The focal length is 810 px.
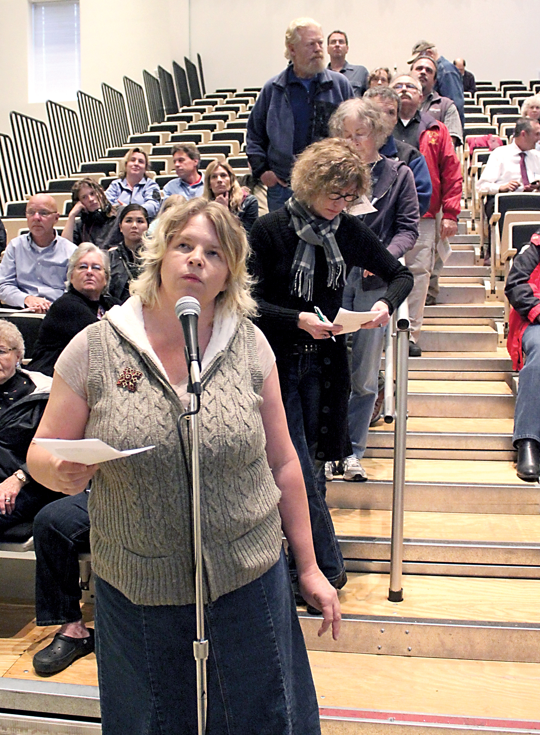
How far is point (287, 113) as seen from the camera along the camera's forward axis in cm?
304

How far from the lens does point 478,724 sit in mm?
1894

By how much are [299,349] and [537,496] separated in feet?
3.91

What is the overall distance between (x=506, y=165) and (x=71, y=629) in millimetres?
3966

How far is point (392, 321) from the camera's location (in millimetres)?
3105

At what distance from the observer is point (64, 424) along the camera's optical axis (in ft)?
3.81

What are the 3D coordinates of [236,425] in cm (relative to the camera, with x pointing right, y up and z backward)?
(-5, -8, -116)

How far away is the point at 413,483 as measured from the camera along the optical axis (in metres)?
2.81

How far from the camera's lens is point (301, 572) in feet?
4.43

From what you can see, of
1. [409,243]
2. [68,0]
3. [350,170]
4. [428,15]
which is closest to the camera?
[350,170]

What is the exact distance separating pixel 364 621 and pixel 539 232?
1.89 metres

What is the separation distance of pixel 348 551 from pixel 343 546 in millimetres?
26

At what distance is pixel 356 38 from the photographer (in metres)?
11.7

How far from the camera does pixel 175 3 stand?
1148 cm

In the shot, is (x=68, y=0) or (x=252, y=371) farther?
(x=68, y=0)

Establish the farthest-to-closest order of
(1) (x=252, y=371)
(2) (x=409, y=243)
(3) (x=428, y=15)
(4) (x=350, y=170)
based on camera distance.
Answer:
(3) (x=428, y=15), (2) (x=409, y=243), (4) (x=350, y=170), (1) (x=252, y=371)

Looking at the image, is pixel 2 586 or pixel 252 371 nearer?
pixel 252 371

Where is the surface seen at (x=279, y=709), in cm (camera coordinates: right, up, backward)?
(2, -52, -122)

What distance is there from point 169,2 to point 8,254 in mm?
8601

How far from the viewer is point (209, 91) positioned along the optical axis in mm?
12483

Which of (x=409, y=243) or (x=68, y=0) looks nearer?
(x=409, y=243)

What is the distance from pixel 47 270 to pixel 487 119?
6.01 m

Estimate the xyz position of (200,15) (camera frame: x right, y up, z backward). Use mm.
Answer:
(-1032, 5183, -12039)
